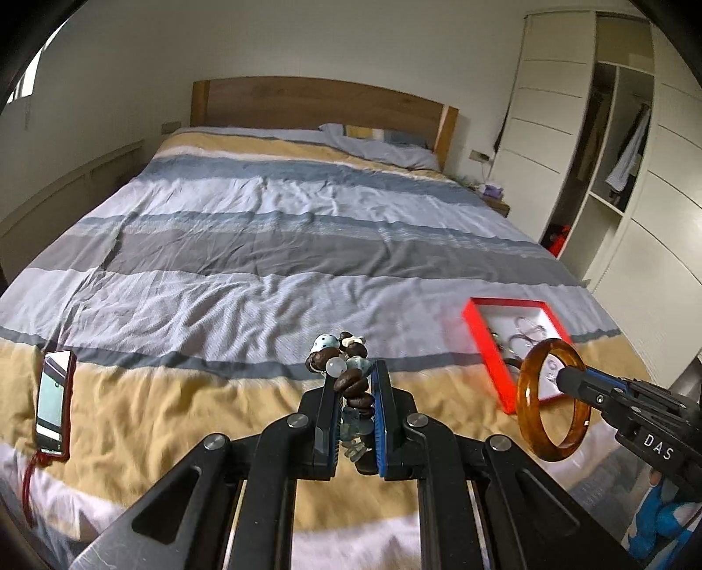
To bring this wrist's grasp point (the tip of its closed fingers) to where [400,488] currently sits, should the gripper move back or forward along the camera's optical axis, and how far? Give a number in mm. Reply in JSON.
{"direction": "forward", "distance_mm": 78}

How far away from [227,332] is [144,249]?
1.021ft

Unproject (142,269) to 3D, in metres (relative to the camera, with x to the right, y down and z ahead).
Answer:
(-0.385, -0.051, 0.372)

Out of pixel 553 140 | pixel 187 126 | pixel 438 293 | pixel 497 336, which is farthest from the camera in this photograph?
pixel 187 126

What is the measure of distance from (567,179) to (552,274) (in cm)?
113.3

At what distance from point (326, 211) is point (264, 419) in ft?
1.841

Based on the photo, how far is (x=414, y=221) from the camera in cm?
74.9

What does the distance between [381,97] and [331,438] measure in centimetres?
194.0

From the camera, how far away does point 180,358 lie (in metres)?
0.268

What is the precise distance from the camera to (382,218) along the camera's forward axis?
71.9cm

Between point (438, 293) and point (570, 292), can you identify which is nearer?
point (438, 293)

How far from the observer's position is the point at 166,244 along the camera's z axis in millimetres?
441

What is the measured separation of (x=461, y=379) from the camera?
33.2 centimetres

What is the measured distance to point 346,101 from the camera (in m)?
1.417

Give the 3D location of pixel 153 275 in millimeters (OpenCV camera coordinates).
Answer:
(-349, -40, 368)

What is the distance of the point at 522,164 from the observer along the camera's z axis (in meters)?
1.540

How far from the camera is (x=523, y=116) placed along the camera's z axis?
1.415 metres

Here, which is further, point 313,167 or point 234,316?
point 313,167

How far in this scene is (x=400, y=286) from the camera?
47.8 centimetres

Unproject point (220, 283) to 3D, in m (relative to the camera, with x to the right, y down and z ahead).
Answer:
(-0.216, -0.023, 0.389)

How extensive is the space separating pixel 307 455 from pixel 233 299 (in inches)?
13.86

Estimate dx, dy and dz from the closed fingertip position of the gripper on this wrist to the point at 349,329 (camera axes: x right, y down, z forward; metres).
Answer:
(-0.010, 0.009, 0.239)

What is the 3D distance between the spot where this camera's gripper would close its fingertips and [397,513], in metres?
0.181

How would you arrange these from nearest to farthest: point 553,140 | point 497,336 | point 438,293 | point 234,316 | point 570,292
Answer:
point 234,316 → point 497,336 → point 438,293 → point 570,292 → point 553,140

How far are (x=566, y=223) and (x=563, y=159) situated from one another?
1.515ft

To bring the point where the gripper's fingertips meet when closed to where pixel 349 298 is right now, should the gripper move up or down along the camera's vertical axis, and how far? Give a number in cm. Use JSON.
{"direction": "up", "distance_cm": 3.4}

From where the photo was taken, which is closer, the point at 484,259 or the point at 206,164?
the point at 484,259
